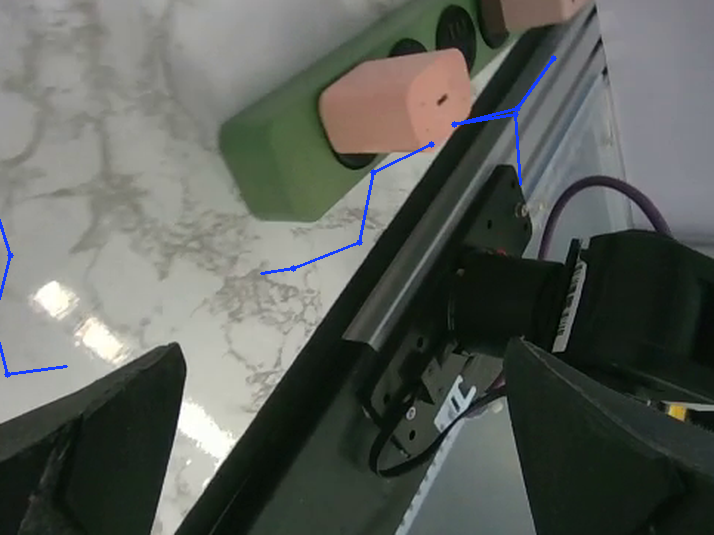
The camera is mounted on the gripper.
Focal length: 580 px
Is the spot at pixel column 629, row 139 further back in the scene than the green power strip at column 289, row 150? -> Yes.
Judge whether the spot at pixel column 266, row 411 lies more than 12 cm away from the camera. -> Yes.
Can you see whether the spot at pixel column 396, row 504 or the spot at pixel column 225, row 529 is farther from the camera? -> The spot at pixel column 396, row 504 is the more distant one.
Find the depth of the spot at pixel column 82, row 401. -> The camera is 10.1 cm from the spot at pixel column 82, row 401.
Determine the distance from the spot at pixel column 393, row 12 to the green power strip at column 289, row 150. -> They're about 12.3 cm apart.
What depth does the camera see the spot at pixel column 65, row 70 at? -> Maybe 18.3 cm.
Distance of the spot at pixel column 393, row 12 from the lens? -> Looks like 29.7 cm.
